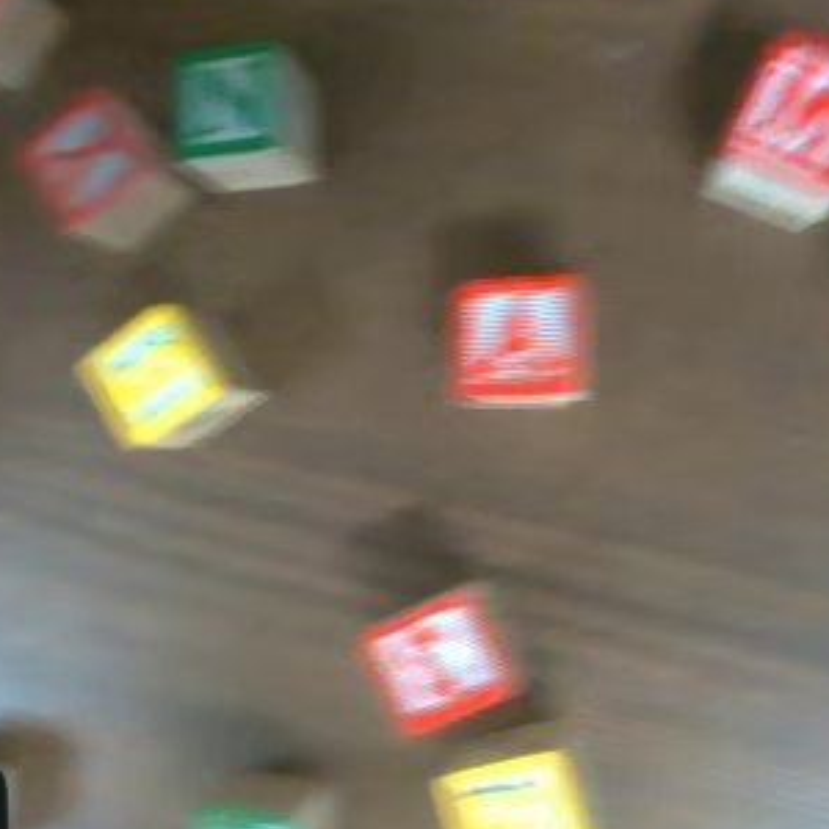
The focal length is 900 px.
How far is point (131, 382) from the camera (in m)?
0.25
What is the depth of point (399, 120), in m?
0.27
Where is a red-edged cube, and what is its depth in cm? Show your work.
Position in the image: (523, 341)
Endpoints: (451, 339), (589, 339)
Size in pixels = 589 - 451 = 138 px
True size ≈ 3.5 cm
Depth = focal length * true size / size in pixels = 900 * 3.5 / 138 = 22.8 cm
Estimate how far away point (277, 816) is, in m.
0.25
